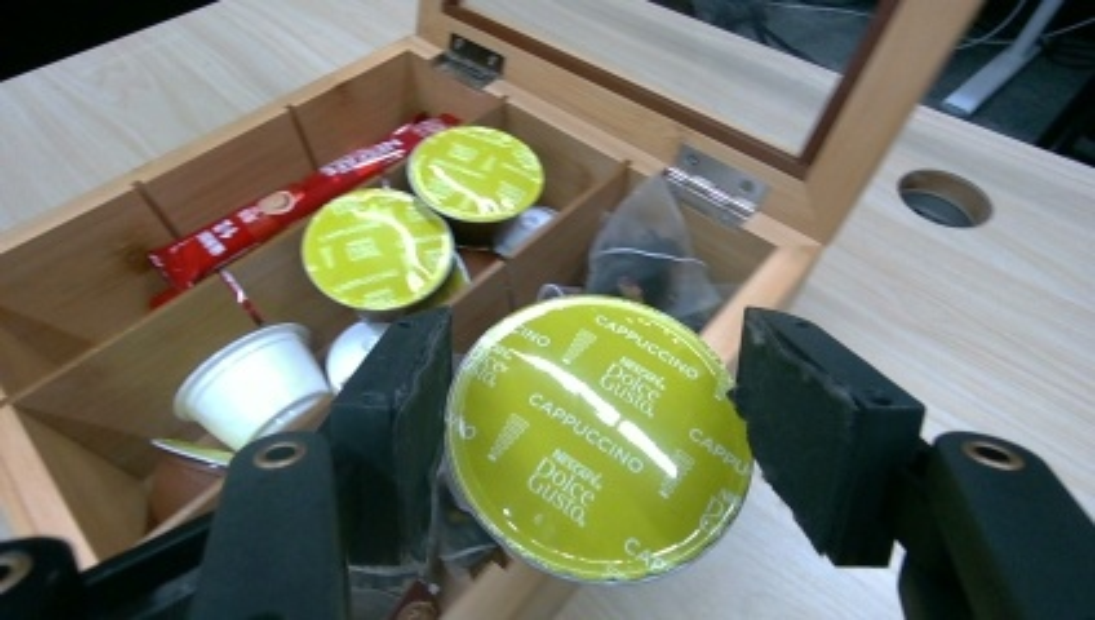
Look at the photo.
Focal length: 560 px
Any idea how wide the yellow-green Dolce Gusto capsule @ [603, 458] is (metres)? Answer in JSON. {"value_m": 0.045}
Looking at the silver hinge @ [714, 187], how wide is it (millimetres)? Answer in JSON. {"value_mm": 21}
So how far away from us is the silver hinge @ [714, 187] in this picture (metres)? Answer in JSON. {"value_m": 0.216}
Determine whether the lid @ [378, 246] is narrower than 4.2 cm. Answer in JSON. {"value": false}
